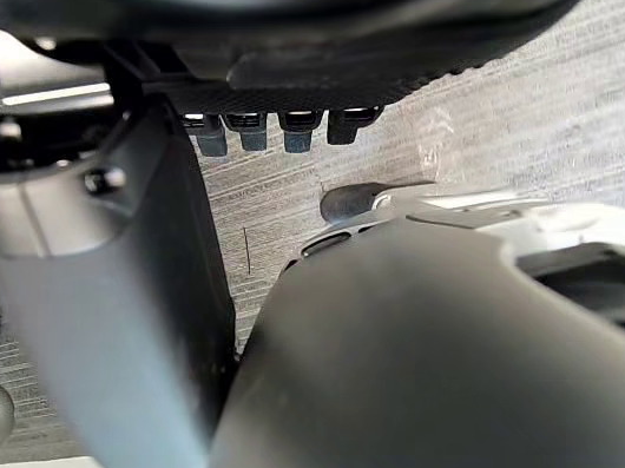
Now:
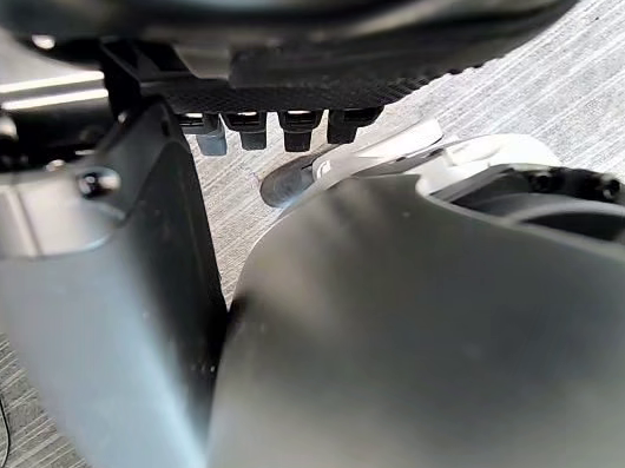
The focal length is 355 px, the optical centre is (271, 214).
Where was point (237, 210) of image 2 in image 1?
[288, 212]
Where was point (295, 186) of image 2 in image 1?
[355, 209]
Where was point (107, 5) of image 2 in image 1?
on the gripper
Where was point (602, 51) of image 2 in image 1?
out of view
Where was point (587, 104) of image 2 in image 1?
out of view
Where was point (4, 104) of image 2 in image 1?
on the gripper
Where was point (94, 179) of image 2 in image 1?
on the gripper
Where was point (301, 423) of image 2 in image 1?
out of view
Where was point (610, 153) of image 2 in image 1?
out of view
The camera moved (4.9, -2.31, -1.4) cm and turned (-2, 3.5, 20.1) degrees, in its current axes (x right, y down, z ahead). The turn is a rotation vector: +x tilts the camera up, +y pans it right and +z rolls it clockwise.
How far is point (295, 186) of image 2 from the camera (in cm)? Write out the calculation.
Same point in image 1: (355, 209)
Lens distortion: small
With the camera's turn undone = (355, 209) rotated by (2, -3.5, -20.1) degrees = (324, 172)
Parallax in x = 324 - 295 = 29 px
Pixels from centre = 324 - 271 = 53 px
Depth = (focal length · move right - pixels from centre · move ahead) / parallax = (355 · 4.9 - 53 · (-1.4)) / 29 = (1739.5 - (-74.2)) / 29 = 1813.7 / 29 = 62.5 cm
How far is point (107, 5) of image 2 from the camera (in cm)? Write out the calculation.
Same point in image 1: it moves with the camera, so can't triangulate
Depth ≈ 4.2 cm
